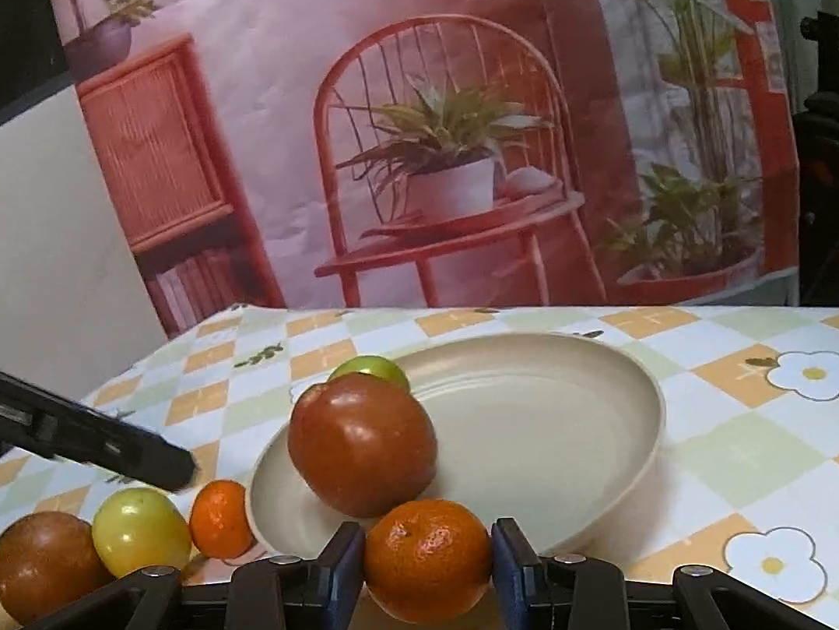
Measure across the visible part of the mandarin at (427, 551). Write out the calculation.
Physical size ≈ 3.1 cm
Edge pixels: (427, 499), (427, 623)
Size in the image = 623 - 499 = 124 px
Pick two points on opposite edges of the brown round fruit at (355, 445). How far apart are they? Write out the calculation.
Physical size ≈ 6.2 cm
Edge pixels: (299, 473), (425, 411)
Size in the image = √((425 - 299)² + (473 - 411)²) = 140 px
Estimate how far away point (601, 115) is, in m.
0.86
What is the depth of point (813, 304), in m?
1.11
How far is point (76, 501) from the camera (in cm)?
35.5
